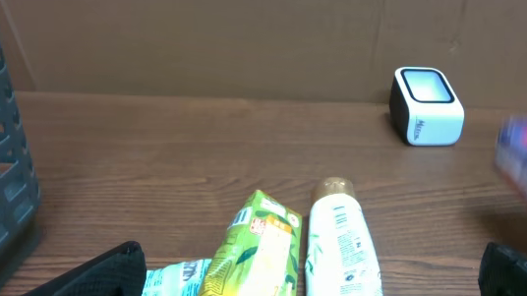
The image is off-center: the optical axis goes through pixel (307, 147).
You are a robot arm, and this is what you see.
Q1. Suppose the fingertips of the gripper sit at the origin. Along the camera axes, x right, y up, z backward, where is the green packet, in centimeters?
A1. (-4.0, -6.8, -12.7)

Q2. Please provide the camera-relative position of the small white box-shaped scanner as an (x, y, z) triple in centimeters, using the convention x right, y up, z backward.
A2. (17.8, 6.3, -47.9)

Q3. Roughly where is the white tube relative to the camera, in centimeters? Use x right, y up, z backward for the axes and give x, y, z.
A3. (2.7, -10.2, -23.6)

